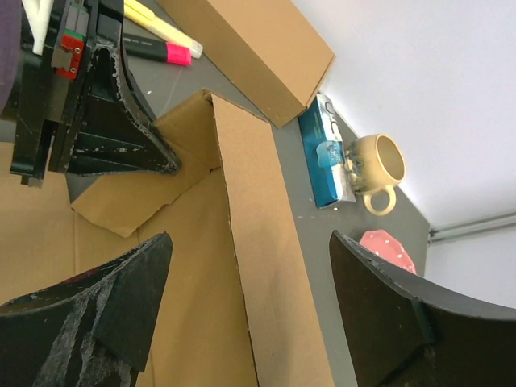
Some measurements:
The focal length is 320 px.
- What vertical direction in the picture is the blue carton at column 321, row 136 from the paper box at column 218, row 286, up or down? Return JSON.
- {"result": "up"}
- In the frame, are the gripper jaws left or right of the paper box at column 218, row 286? Return JSON.
- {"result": "right"}
- The pink plate at column 376, row 241 won't move. To reach it, does the blue carton at column 321, row 136 go up or down in the image? Return JSON.
- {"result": "down"}
- hey, in this photo is the blue carton at column 321, row 136 on the left or right side of the paper box at column 218, row 286? Return JSON.
- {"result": "right"}
- So in this frame, is the gripper off to the right or the left of the pink plate at column 376, row 241? Return JSON.
- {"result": "left"}
